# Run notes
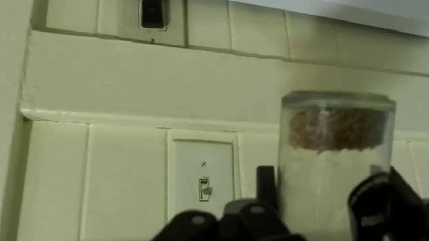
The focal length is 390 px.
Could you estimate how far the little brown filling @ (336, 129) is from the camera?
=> 13.5 cm
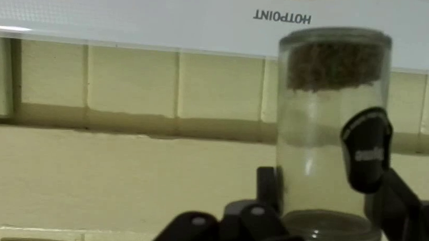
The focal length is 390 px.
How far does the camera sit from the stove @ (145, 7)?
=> 30.9 cm
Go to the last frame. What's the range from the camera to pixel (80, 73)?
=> 37.6 cm
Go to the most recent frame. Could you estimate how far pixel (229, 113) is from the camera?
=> 37.7 cm
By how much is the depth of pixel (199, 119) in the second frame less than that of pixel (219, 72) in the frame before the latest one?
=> 10.3 cm
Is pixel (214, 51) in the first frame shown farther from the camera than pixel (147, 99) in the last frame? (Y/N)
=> Y
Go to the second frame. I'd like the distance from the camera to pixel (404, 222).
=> 12.6 cm
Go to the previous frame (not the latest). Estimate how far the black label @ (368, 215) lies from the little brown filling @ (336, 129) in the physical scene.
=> 3.5 cm
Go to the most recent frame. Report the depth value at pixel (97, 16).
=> 31.3 cm
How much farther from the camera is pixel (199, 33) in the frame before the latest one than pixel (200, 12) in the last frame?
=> 21.1 cm
